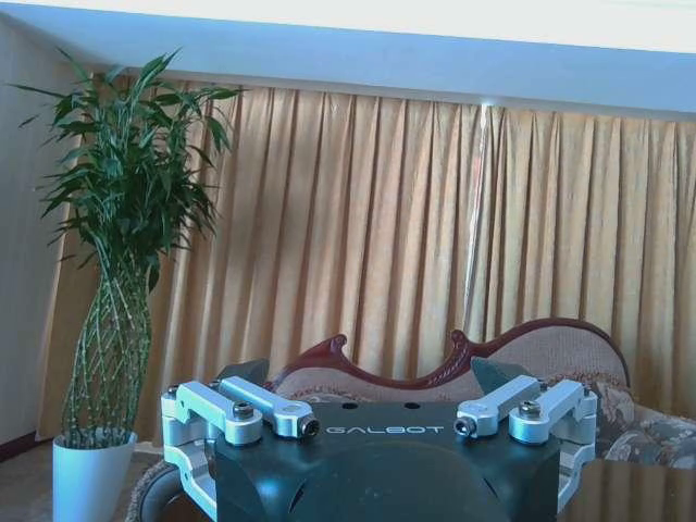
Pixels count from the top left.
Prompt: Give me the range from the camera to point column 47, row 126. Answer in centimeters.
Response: Depth: 240.9 centimeters.

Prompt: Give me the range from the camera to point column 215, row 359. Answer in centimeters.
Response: Depth: 257.4 centimeters.

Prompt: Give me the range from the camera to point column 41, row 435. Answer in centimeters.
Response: Depth: 256.3 centimeters.

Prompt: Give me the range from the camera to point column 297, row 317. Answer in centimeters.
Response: Depth: 261.1 centimeters.

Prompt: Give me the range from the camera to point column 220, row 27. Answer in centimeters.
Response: Depth: 196.7 centimeters.

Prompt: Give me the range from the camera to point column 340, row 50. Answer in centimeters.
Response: Depth: 206.9 centimeters.

